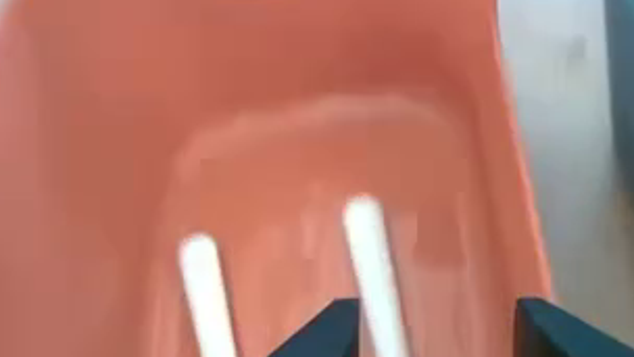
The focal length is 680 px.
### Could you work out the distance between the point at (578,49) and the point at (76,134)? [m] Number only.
0.244

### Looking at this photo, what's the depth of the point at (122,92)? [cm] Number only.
31.3

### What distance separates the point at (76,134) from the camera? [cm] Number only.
29.0

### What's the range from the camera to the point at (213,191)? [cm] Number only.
33.8

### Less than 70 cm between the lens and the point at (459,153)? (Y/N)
Y

